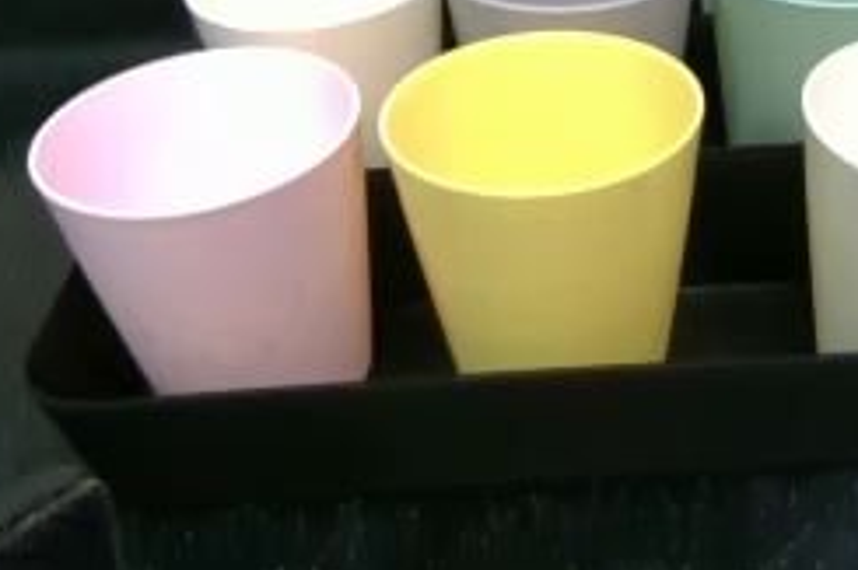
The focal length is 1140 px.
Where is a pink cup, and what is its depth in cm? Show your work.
Position in the image: (194, 162)
Edges: (190, 55), (207, 390)
Apparent size = sqrt((207 - 190)^2 + (390 - 55)^2) = 335 px
True size: about 8.8 cm
Depth = focal length * true size / apparent size = 1140 * 8.8 / 335 = 29.9 cm
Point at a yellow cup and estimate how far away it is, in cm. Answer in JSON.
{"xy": [537, 124], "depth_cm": 30.3}
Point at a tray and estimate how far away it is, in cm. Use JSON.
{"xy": [747, 403], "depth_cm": 27.1}
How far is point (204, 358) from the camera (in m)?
0.273
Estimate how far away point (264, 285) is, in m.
0.263
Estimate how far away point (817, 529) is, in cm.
27.5
